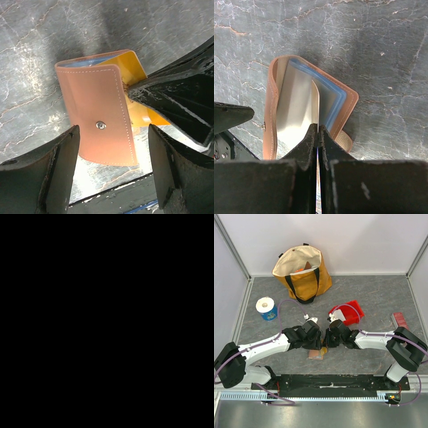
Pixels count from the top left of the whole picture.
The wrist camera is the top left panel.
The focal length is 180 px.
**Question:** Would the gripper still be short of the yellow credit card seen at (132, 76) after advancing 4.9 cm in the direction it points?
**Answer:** no

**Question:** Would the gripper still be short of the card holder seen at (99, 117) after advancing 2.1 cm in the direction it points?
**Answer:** no

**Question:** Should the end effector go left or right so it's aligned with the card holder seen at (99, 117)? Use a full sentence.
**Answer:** Relative to the end effector, the card holder seen at (99, 117) falls on the left.

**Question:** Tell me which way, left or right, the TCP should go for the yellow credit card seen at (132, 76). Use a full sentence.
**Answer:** The yellow credit card seen at (132, 76) lies to the gripper's right.

